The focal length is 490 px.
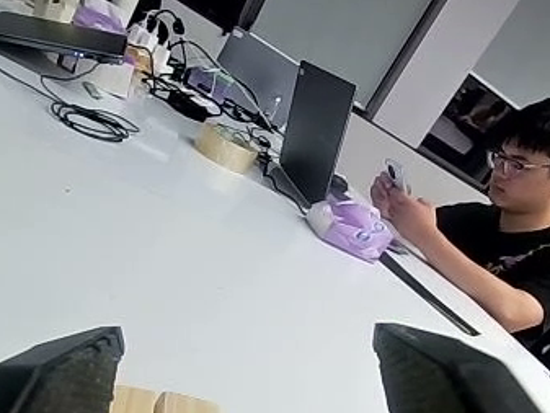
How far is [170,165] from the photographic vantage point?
0.724 metres

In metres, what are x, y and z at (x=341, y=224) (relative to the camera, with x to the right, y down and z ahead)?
(0.108, 0.031, 0.820)

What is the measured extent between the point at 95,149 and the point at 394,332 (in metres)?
0.570

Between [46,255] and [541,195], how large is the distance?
115.2cm

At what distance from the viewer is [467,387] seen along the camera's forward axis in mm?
68

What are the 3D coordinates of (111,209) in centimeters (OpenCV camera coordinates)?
(-15.5, 0.3, 46.7)

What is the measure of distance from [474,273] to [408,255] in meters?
0.135

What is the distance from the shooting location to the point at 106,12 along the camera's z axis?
132.7 cm

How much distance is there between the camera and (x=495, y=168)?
1.245 m

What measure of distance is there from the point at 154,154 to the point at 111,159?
0.131m

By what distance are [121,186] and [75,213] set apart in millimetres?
120

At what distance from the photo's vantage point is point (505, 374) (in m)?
0.072

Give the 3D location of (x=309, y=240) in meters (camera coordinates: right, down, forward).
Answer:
(0.053, 0.054, 0.775)

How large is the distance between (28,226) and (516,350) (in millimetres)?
817

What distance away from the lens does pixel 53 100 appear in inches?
27.08

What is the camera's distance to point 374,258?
0.865 metres

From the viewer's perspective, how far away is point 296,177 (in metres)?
1.128

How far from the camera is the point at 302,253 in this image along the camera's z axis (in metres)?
0.691
